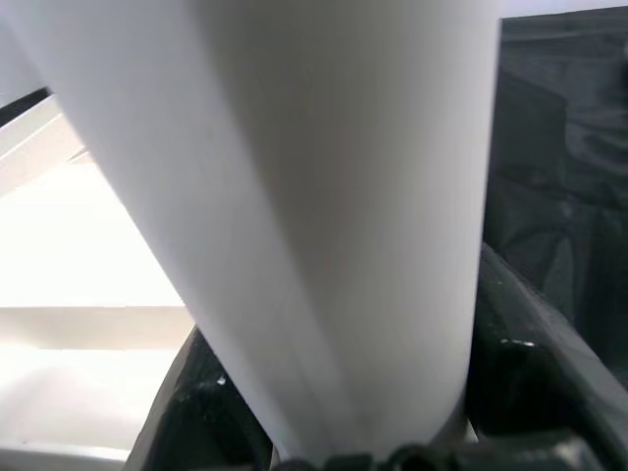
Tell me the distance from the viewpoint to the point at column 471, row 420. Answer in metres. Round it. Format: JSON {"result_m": 0.07}
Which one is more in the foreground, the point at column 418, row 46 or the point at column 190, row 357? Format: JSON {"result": "point at column 418, row 46"}
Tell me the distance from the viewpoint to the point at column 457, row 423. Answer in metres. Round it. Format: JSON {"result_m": 0.07}
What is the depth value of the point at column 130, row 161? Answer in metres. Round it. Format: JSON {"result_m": 0.05}
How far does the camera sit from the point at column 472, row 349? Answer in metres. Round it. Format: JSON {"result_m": 0.06}
